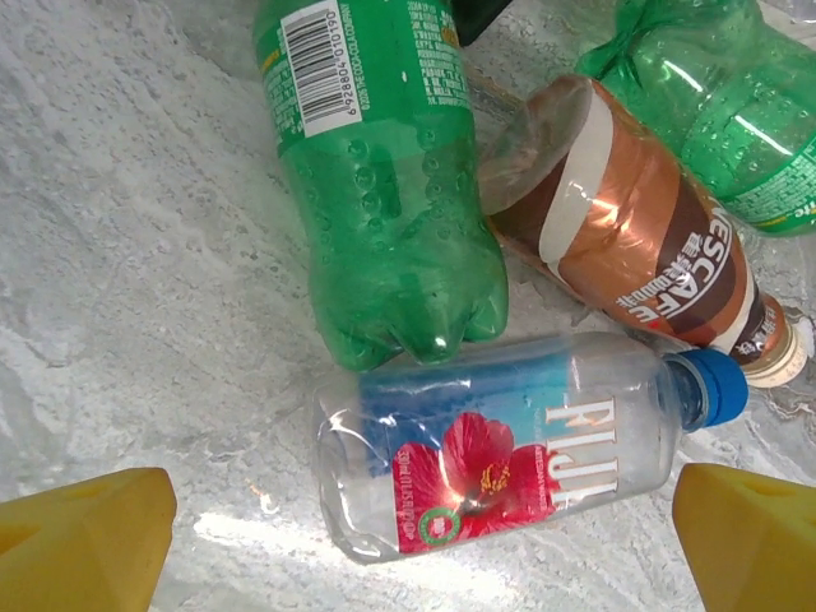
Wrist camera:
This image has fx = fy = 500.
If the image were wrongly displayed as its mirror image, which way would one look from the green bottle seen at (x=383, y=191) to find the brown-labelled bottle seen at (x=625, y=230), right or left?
Left
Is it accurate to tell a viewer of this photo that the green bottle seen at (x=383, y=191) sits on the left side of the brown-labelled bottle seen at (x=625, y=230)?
Yes
